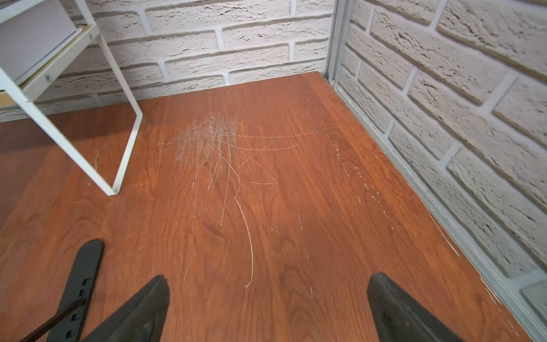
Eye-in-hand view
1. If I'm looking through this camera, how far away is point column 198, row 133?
Depth: 407 millimetres.
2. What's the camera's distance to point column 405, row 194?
That's 306 millimetres.
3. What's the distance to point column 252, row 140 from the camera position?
About 388 millimetres from the camera.
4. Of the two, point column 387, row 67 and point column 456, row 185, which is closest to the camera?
Pretty sure it's point column 456, row 185.
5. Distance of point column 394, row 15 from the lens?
The depth is 349 millimetres.
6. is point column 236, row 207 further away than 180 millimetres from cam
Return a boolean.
True
